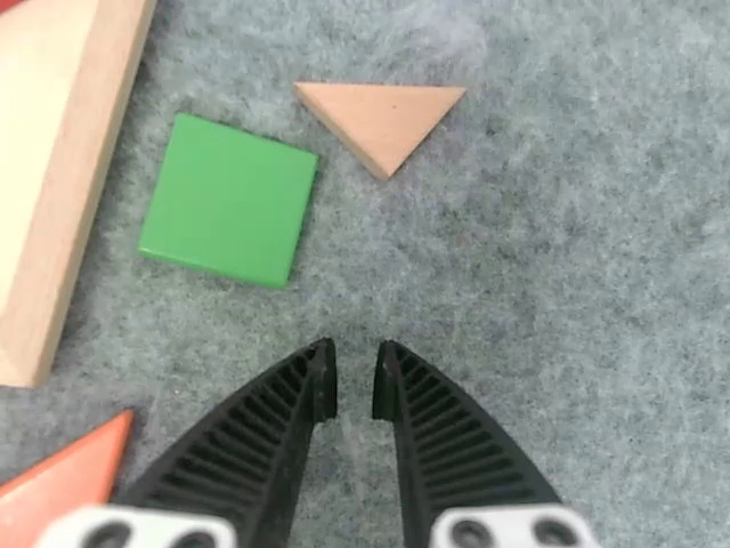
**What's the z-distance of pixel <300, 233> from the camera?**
About 132 millimeters from the camera.

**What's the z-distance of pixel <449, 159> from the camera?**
About 145 millimeters from the camera.

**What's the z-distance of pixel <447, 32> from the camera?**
About 147 millimeters from the camera.

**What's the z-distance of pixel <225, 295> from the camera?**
About 127 millimeters from the camera.

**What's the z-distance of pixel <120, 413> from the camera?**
About 120 millimeters from the camera.

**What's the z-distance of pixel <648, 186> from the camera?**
About 162 millimeters from the camera.

